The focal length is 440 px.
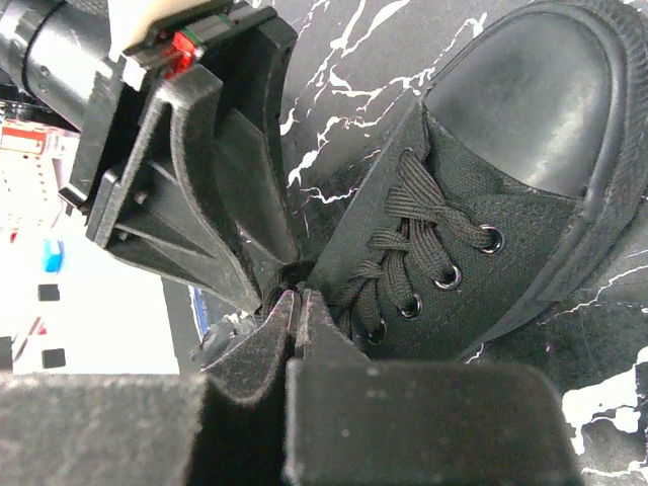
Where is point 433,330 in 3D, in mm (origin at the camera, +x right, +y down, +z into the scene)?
(35, 28, 141)

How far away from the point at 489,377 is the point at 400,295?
11.4cm

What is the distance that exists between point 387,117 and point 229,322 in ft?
0.594

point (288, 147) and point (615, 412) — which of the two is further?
point (288, 147)

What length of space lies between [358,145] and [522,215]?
0.392 feet

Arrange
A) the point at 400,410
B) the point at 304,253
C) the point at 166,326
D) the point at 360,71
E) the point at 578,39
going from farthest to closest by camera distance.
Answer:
the point at 166,326 → the point at 304,253 → the point at 360,71 → the point at 578,39 → the point at 400,410

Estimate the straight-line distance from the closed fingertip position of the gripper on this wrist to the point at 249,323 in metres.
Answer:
0.164

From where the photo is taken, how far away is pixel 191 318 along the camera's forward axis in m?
0.357

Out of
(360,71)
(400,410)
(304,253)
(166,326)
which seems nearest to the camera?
(400,410)

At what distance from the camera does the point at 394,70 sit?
0.216 meters

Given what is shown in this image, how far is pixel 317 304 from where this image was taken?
12.5 cm

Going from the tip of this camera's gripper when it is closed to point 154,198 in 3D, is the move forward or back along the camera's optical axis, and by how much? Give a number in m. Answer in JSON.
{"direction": "forward", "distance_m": 0.034}

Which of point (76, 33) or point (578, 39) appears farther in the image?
point (76, 33)

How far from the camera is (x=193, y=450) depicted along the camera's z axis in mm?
36

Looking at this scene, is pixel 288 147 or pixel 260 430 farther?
pixel 288 147

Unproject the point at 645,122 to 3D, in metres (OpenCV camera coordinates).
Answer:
(0.085, -0.032, 0.114)

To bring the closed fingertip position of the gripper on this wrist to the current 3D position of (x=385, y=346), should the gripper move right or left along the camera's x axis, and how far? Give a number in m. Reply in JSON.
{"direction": "right", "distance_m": 0.028}

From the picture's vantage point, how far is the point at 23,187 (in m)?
0.678

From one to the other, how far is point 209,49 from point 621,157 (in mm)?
130

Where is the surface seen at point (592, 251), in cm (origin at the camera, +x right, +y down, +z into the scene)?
(8.1, 0.3, 13.1)

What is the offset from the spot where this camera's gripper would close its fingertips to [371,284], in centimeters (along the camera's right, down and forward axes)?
(2.4, -0.4, 0.8)

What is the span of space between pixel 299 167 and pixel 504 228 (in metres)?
0.159

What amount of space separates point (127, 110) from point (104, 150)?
0.063 feet

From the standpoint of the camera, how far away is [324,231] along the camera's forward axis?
248mm

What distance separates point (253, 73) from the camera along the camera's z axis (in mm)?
184

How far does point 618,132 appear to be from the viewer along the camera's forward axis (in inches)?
4.54

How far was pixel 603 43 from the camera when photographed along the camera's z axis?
115 millimetres
